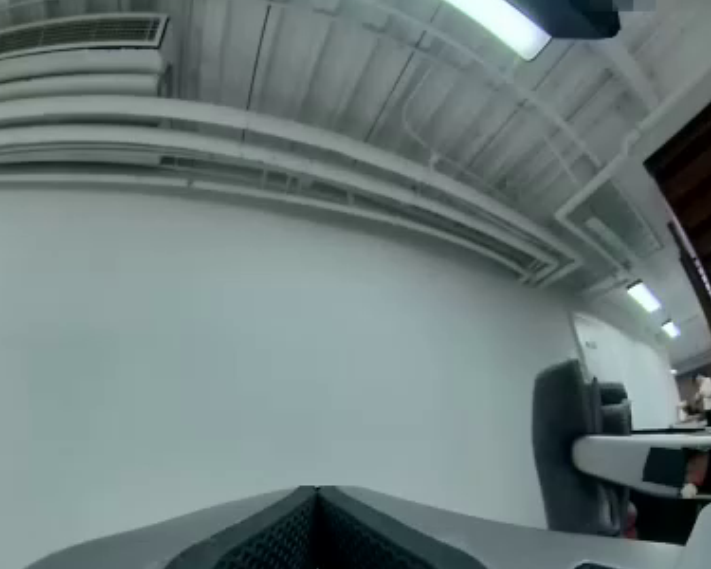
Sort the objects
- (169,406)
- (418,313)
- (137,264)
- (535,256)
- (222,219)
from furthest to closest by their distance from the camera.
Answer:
(535,256), (418,313), (222,219), (137,264), (169,406)

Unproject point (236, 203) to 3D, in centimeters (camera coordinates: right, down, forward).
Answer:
(-69.0, -50.1, 162.3)

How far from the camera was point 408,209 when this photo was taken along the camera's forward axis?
6.398 feet

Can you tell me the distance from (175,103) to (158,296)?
91.4 cm

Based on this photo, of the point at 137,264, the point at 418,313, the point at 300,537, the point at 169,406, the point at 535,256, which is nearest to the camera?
the point at 300,537

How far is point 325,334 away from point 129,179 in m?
1.392

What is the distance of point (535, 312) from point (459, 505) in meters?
1.864

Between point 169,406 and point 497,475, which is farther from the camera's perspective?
point 497,475

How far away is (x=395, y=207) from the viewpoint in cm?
192.6

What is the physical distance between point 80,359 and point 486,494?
2.087m

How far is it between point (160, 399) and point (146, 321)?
358mm

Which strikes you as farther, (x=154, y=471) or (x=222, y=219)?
(x=222, y=219)

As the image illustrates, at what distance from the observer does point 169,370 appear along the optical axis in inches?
37.97

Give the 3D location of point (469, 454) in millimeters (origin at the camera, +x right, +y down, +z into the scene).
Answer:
(646, 879, 1344)

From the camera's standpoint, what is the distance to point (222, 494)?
791 mm

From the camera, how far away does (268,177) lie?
1636 millimetres

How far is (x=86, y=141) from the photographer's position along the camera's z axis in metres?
1.140

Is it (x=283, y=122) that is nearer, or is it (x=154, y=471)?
(x=154, y=471)

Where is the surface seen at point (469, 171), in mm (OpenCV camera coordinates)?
(806, -810, 2016)

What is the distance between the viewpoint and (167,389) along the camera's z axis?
36.20 inches

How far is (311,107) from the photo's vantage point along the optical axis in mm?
1576

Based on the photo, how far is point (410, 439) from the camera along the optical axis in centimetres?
125.1

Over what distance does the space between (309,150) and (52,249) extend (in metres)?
1.466
